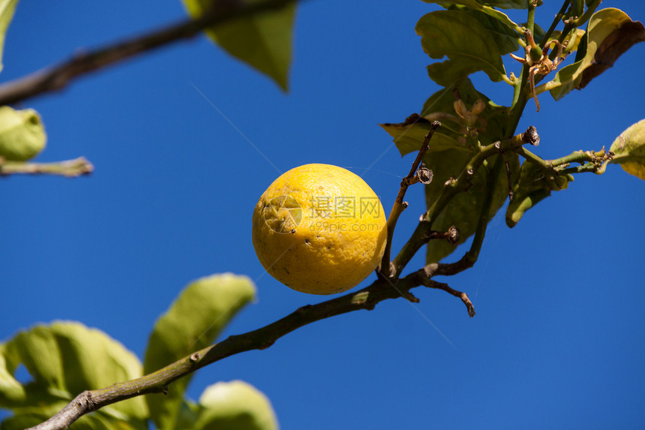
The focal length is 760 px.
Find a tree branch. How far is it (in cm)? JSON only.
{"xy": [255, 342], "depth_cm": 35.6}
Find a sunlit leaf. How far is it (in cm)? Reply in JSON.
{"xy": [458, 46], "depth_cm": 41.1}
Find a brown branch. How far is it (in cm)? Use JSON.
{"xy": [401, 205], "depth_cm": 36.4}
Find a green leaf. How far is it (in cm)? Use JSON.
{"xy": [451, 121], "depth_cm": 41.6}
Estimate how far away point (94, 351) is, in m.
0.418
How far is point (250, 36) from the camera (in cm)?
22.4
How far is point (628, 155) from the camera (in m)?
0.411
